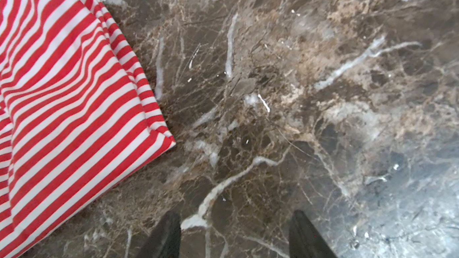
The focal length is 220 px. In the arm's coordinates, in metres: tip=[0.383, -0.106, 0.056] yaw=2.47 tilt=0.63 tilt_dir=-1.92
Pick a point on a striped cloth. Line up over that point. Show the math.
Striped cloth: at (41, 120)
Spot straight below the gripper: (249, 194)
Gap right in the image ≈ -0.127 m
Gap up in the image ≈ 0.044 m
Image right, in the arm's axes = (cos(yaw), sin(yaw)) = (cos(2.47), sin(2.47)) = (-0.783, 0.622)
Image up, in the arm's axes = (-sin(yaw), cos(yaw)) = (-0.622, -0.783)
Move = gap right * image right + gap up * image up = -0.127 * (-0.783, 0.622) + 0.044 * (-0.622, -0.783) = (0.072, -0.113) m
New position = tip + move = (0.383, -0.106) + (0.072, -0.113) = (0.455, -0.219) m
Distance to move = sqrt(0.072^2 + (-0.113)^2) = 0.134 m
Lined up already (within 0.02 m)? 0.134 >= 0.02, so no
